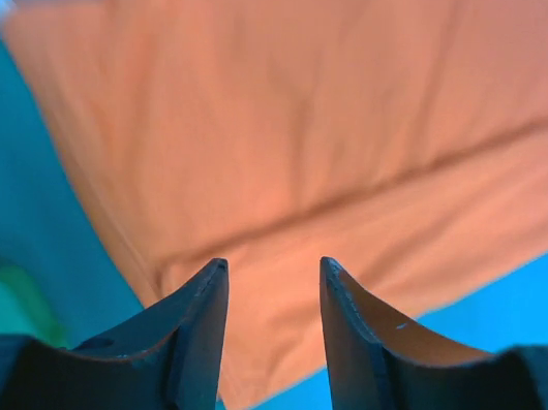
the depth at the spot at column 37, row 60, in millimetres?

Looks like 240 mm.

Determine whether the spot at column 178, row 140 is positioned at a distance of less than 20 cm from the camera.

No.

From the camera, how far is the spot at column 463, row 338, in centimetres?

About 36 cm from the camera.

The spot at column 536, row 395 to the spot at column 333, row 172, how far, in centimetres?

27 cm or so.

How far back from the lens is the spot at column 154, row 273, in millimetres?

Roughly 278 mm from the viewpoint.

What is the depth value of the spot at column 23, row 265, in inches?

About 10 in from the camera.

